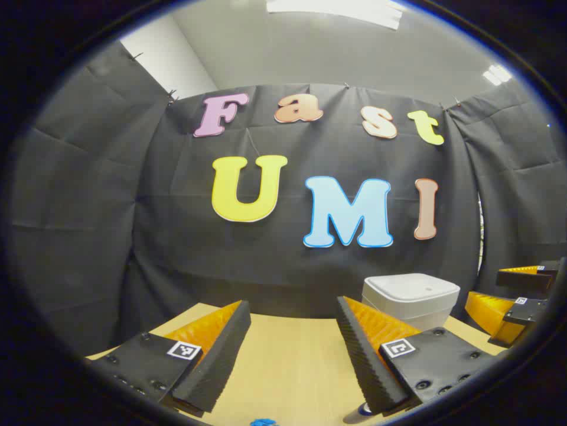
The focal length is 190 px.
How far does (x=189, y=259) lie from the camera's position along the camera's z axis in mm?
798

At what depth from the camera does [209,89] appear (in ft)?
5.151

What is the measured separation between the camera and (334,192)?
2.595 ft

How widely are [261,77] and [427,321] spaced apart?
2.496m

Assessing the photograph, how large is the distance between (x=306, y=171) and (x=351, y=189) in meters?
0.221

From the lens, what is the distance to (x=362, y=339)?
7.8 cm

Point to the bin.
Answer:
(412, 296)

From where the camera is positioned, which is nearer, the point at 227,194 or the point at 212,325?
the point at 212,325

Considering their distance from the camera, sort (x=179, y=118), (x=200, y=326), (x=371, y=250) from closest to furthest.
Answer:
(x=200, y=326), (x=371, y=250), (x=179, y=118)

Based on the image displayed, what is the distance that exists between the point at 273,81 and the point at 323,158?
166.8 cm

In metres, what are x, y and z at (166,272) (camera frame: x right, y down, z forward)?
(-0.606, 0.340, 0.797)

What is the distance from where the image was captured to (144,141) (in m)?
0.891

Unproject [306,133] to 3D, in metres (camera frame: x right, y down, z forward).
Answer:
(0.110, -0.448, 0.857)

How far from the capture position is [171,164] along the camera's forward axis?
88.0 cm

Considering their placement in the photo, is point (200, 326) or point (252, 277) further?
point (252, 277)

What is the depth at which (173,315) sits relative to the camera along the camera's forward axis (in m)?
0.772

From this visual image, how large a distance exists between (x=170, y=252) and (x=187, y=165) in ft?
1.684

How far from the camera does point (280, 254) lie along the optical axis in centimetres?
78.3
